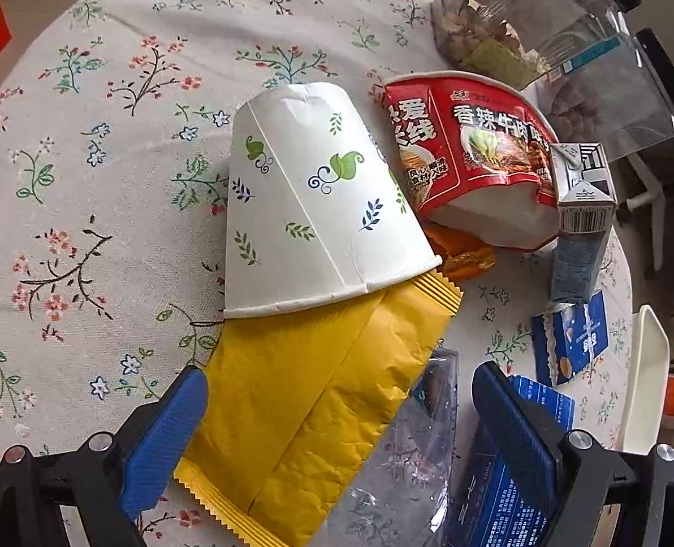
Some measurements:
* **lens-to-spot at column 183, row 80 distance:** 15.0 cm
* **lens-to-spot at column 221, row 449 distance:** 10.8 cm
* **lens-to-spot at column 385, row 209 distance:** 11.8 cm
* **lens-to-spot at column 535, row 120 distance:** 18.3 cm
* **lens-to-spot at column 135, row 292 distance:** 13.0 cm
